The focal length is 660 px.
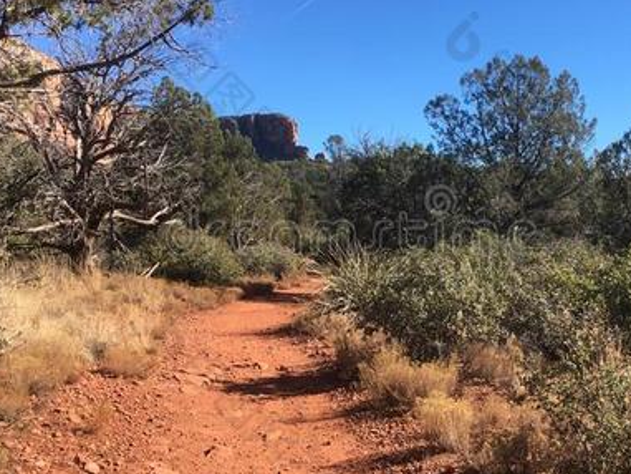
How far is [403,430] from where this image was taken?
6.20 m

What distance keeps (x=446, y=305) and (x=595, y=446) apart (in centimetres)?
399

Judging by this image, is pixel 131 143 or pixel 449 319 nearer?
pixel 449 319

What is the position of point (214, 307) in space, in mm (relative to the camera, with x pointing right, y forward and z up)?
(-2437, 16312, -1709)

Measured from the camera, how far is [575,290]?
7.49 meters

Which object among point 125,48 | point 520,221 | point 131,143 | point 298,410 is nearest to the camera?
point 298,410

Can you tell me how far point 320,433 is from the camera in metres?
6.35

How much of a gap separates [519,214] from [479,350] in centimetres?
1464

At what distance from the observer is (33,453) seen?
17.5ft

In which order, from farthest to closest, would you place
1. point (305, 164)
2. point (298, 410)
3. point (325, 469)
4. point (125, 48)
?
point (305, 164) > point (125, 48) > point (298, 410) > point (325, 469)

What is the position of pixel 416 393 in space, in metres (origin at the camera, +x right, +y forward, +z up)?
(1.04, 6.76, -1.61)

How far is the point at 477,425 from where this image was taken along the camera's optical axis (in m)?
5.64

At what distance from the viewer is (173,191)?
61.8ft

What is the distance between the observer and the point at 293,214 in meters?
44.8

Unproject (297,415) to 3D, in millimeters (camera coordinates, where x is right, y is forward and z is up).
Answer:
(-183, 6966, -1860)

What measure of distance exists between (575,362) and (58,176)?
13.1m

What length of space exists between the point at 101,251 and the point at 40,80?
515 inches

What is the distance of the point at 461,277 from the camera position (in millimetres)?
8452

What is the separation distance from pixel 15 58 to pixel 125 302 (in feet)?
19.7

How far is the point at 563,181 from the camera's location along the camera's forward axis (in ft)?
69.7

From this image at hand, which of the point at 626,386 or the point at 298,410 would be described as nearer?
the point at 626,386

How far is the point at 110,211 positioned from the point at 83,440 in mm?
12035

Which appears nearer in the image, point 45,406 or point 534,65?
point 45,406
